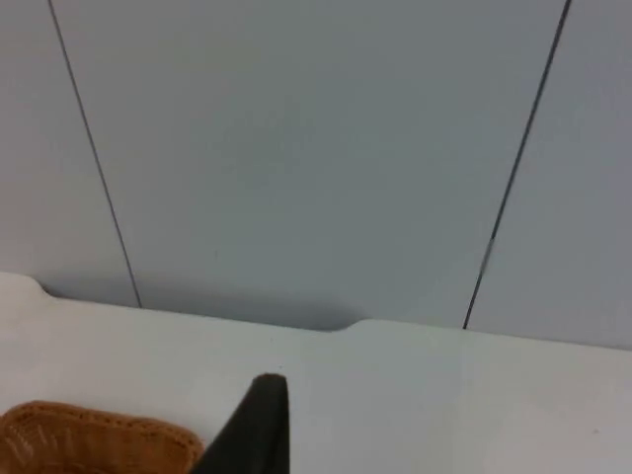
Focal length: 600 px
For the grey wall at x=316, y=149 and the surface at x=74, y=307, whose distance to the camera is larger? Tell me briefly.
Farther: the surface at x=74, y=307
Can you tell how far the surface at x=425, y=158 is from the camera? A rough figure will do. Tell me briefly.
0.56 m from the camera.
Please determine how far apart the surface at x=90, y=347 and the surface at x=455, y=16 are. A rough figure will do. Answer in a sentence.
It's about 0.52 m.
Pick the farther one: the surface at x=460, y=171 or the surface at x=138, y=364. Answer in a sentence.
That's the surface at x=138, y=364.
